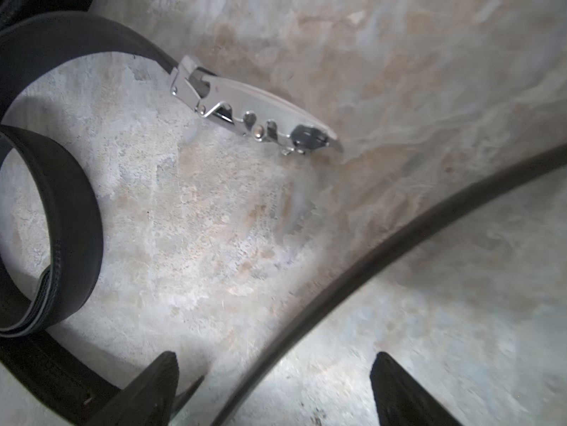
what's the real distance pixel <174, 407> to pixel <550, 274>
Answer in centimeters. Answer in JSON. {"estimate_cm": 24.2}
What is the Euclidean distance between pixel <236, 23> and pixel <266, 200>? Answer in centimeters. Answer in JSON. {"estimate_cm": 10.2}
Pixel <457, 33> to pixel <494, 32>, how far? Answer in centimeters. Answer in JSON. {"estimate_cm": 1.5}
depth of pixel <174, 407>
Answer in centimeters. Answer in JSON. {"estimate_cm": 17.2}
Report the depth value at pixel <266, 200>. Answer in centimeters. Answer in JSON. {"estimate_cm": 14.9}
What's the depth to pixel <236, 23>? Answer in centimeters. Answer in JSON. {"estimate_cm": 14.9}
